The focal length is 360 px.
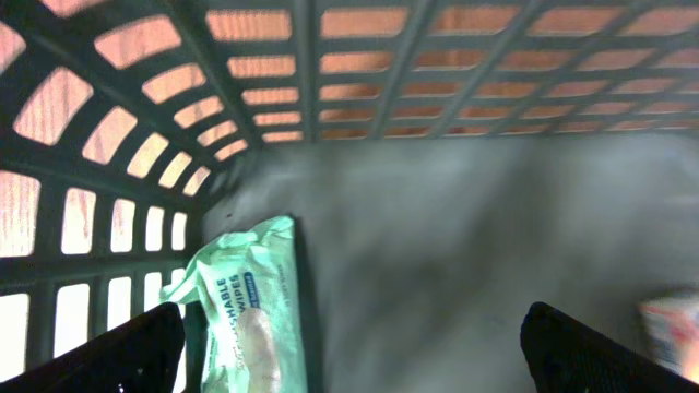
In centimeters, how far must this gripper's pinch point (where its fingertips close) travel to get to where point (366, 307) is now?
12.5

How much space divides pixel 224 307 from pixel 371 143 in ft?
0.400

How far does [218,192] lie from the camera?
0.684 feet

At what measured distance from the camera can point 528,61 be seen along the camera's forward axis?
0.466 ft

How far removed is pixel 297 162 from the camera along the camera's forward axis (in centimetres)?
21.6

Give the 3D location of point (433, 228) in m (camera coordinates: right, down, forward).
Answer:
(0.051, 0.020, 0.226)

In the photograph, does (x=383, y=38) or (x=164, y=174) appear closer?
(x=383, y=38)

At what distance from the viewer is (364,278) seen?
0.715 feet

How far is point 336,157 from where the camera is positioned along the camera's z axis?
0.716 ft

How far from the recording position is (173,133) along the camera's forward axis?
0.151m

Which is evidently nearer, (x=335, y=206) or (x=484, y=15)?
(x=484, y=15)

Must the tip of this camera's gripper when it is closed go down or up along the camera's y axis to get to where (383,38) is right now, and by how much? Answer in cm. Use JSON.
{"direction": "up", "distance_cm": 8.8}

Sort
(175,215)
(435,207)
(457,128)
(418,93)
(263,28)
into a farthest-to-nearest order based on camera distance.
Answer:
1. (435,207)
2. (457,128)
3. (175,215)
4. (418,93)
5. (263,28)

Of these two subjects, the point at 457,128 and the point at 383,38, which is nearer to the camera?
the point at 383,38

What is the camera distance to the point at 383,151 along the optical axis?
22.1cm

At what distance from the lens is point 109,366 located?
6.9 centimetres

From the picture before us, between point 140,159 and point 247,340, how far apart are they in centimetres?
9.5

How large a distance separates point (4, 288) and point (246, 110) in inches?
4.05

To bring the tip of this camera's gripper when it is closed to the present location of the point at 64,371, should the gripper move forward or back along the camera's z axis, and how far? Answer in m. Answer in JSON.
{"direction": "back", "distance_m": 0.035}

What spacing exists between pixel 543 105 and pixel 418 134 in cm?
6.7

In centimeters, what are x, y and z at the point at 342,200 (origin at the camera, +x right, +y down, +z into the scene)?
(-0.6, 0.2, 22.1)

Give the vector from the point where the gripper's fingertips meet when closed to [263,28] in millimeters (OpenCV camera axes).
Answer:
(-27, -86, 15)

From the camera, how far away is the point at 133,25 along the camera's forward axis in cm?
9.8

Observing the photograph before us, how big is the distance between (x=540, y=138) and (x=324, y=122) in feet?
0.481

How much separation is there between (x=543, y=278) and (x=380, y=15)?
19.9 cm

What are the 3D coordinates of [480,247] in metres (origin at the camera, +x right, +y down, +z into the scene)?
(0.082, 0.032, 0.227)

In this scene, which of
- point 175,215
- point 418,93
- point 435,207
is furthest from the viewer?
point 435,207
